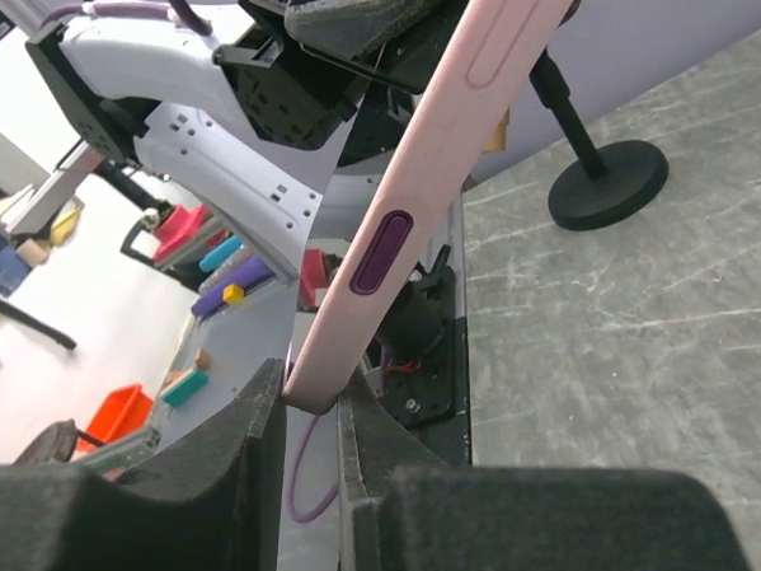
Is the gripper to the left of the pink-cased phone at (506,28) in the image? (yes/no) Yes.
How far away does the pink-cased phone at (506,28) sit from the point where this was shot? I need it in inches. 3 inches.
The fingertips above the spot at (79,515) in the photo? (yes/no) Yes.
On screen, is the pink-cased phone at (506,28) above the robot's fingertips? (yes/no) Yes.
